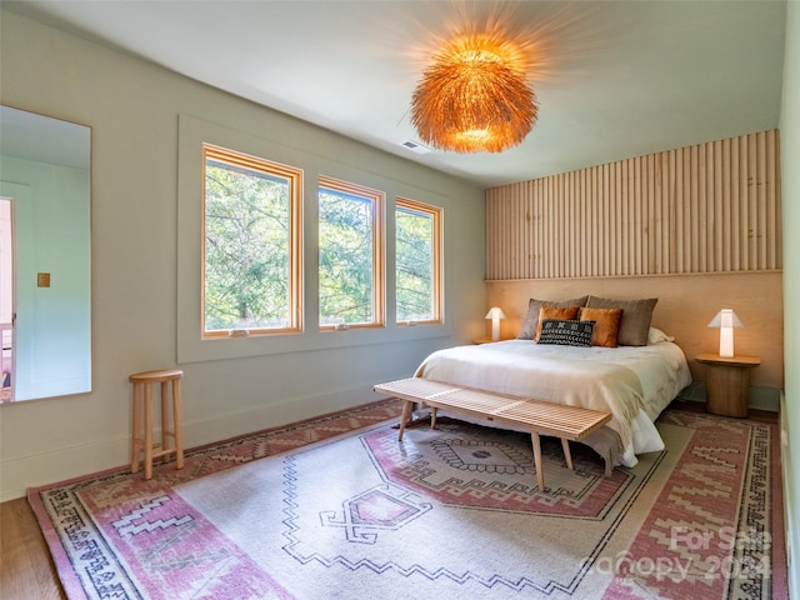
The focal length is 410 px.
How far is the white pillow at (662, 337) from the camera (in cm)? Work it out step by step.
Edges: (648, 338), (674, 338)
Actual size ~ 26.6 cm
Apparent size = 674 - 648 = 26 px
Depth = focal length * actual size / apparent size = 410 * 26.6 / 26 = 419.5 cm
